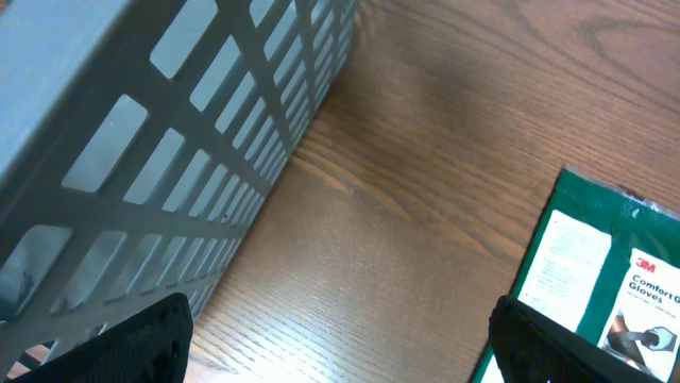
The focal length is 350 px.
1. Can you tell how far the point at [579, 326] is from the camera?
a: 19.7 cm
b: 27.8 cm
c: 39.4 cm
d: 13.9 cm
b
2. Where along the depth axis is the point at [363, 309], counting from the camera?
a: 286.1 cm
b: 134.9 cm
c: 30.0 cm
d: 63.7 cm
c
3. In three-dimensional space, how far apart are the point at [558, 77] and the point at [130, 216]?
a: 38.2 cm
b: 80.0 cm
a
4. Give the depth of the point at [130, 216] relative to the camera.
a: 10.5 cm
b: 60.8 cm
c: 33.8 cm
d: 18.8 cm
a
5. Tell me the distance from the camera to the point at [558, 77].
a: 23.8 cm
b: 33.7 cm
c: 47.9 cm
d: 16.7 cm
b
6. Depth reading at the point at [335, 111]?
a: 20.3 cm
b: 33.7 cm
b
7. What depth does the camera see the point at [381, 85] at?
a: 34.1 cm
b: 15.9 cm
a
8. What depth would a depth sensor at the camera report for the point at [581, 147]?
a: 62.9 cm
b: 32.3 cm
b
